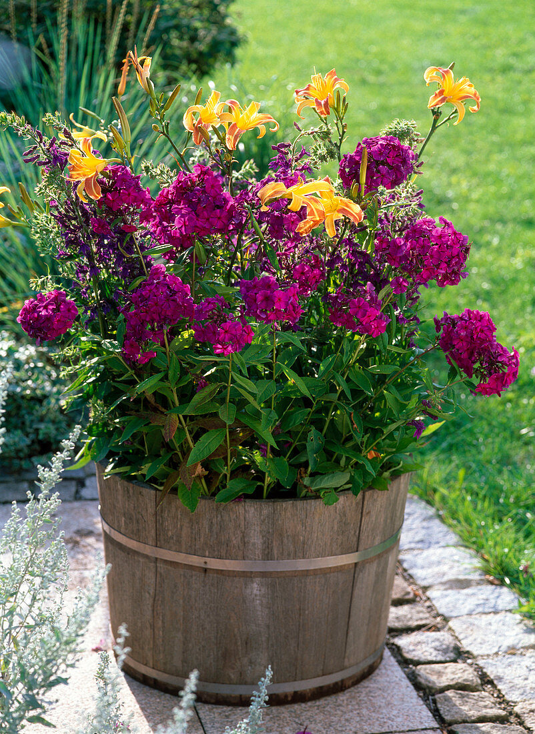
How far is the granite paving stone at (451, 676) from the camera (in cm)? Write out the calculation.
Endpoints: (414, 680), (478, 676)
Physical size ~ 18.8 cm
Size in the image = sqrt((478 - 414)**2 + (680 - 676)**2) = 64 px
Focal length ~ 780 px
Depth = focal length * physical size / size in the image = 780 * 18.8 / 64 = 229.1 cm
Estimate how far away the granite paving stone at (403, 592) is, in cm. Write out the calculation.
Endpoints: (399, 575), (399, 605)
Physical size ~ 10.5 cm
Size in the image = 605 - 575 = 30 px
Depth = focal length * physical size / size in the image = 780 * 10.5 / 30 = 273.0 cm
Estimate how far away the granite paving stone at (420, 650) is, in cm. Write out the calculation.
Endpoints: (391, 643), (454, 638)
Physical size ~ 19.8 cm
Size in the image = sqrt((454 - 391)**2 + (643 - 638)**2) = 63 px
Depth = focal length * physical size / size in the image = 780 * 19.8 / 63 = 245.1 cm
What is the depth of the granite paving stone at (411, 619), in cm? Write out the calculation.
Endpoints: (387, 626), (434, 619)
Physical size ~ 15.6 cm
Size in the image = sqrt((434 - 387)**2 + (626 - 619)**2) = 48 px
Depth = focal length * physical size / size in the image = 780 * 15.6 / 48 = 253.5 cm
